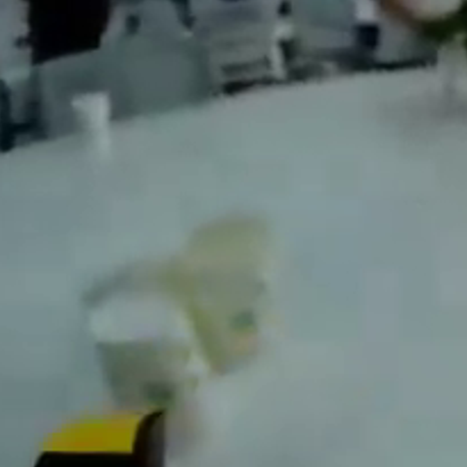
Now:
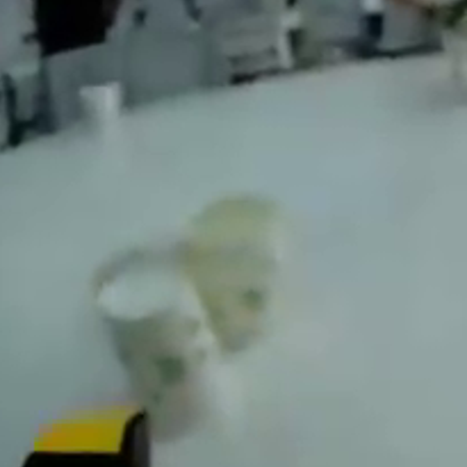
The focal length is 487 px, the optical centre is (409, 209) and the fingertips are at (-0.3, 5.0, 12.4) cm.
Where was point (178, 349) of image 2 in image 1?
[169, 374]
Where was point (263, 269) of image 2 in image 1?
[254, 292]
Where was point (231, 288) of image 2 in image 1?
[222, 311]
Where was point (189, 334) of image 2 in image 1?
[180, 359]
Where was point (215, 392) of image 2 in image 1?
[207, 416]
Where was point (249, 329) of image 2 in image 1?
[241, 351]
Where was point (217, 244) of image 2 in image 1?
[208, 267]
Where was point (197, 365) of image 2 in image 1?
[188, 390]
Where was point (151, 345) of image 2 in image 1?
[141, 369]
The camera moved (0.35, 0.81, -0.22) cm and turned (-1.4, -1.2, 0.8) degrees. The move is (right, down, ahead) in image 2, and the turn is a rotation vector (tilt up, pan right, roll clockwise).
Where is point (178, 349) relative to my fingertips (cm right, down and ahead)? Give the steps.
In image 1: (169, 374)
Lens distortion: too large to triangulate
Depth by eye ~ 22.1 cm
Right of the camera ~ -11.8 cm
Down from the camera ~ 7.1 cm
Offset = (right, down, depth) - fingertips = (-11.8, 7.1, 22.1) - (-0.3, 5.0, 12.4) = (-11.5, 2.1, 9.7) cm
Between the fingers? no
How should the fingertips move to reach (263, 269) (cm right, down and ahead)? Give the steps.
In image 1: (254, 292)
Lens distortion: too large to triangulate
Depth by eye ~ 29.7 cm
Right of the camera ~ -9.3 cm
Down from the camera ~ 3.8 cm
Offset = (right, down, depth) - fingertips = (-9.3, 3.8, 29.7) - (-0.3, 5.0, 12.4) = (-9.0, -1.2, 17.3) cm
Between the fingers? no
